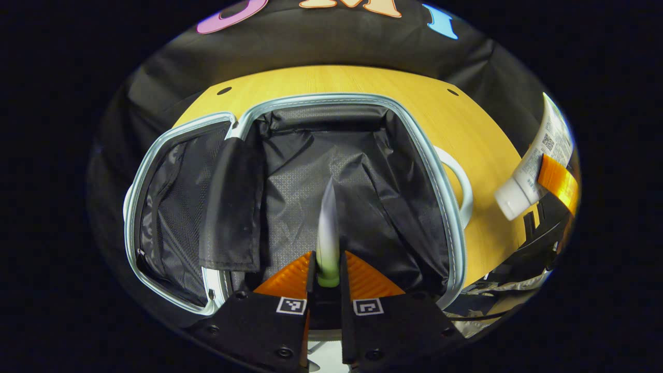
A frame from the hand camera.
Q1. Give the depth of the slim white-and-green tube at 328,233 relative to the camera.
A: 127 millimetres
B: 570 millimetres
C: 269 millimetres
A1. A

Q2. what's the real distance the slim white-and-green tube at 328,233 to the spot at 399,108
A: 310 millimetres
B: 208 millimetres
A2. B

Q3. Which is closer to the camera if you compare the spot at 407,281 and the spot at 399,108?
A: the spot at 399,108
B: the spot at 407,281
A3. B

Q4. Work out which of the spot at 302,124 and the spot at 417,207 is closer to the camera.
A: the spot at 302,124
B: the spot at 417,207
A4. B

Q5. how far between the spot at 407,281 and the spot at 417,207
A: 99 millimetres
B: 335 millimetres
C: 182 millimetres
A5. A

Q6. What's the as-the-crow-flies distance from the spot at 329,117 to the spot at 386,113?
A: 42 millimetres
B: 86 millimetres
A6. B

